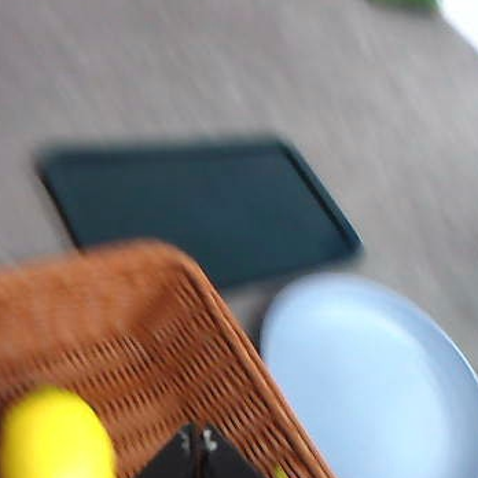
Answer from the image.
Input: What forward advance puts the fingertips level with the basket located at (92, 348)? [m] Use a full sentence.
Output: Projected onto the approach axis, the distance from the fingertips to the basket located at (92, 348) comes to 0.256m.
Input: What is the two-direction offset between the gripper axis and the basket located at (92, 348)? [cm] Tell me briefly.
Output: The gripper should go 6.9cm to the left and 8.7cm down.
